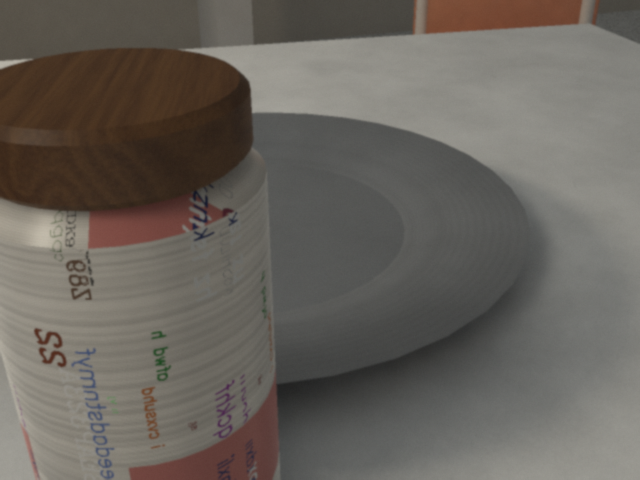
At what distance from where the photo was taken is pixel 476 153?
1.380 feet

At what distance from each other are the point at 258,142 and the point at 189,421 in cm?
27.7

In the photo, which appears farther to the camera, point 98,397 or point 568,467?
point 568,467

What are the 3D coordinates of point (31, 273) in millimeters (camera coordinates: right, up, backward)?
(-52, -6, -130)

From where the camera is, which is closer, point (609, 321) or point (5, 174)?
point (5, 174)

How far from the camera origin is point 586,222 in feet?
1.135

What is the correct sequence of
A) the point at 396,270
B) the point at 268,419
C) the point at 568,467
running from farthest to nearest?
the point at 396,270, the point at 568,467, the point at 268,419

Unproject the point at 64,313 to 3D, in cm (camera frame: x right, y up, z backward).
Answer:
(-4.7, -1.3, -13.3)

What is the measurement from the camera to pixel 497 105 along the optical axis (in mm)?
494

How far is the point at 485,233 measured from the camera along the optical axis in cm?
31.1

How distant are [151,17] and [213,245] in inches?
144.88

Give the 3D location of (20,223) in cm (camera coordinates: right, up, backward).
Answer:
(-5.3, 0.3, -12.9)

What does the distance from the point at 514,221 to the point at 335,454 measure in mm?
146

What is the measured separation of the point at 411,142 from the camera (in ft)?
1.311

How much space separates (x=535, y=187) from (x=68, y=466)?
28.9cm

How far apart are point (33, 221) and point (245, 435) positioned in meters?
0.068

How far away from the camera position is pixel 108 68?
15.2cm

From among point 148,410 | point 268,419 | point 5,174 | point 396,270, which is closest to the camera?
point 5,174

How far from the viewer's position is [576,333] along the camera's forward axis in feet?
0.885

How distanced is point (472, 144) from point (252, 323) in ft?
1.004

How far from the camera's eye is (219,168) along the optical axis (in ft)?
0.443

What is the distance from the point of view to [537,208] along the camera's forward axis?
14.14 inches

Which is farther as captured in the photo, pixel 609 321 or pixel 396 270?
pixel 396 270
